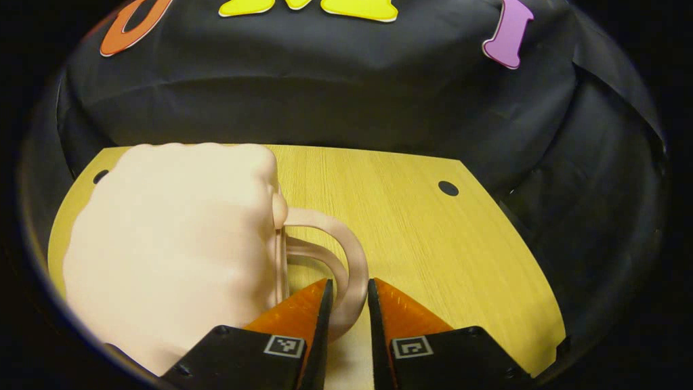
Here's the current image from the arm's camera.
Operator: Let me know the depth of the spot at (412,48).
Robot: around 11.7 in
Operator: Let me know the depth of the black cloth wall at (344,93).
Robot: around 14.4 in
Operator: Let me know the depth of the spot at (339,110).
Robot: around 15.5 in
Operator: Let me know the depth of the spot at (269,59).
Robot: around 11.3 in
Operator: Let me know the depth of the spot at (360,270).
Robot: around 5.9 in
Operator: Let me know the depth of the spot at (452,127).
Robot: around 17.8 in
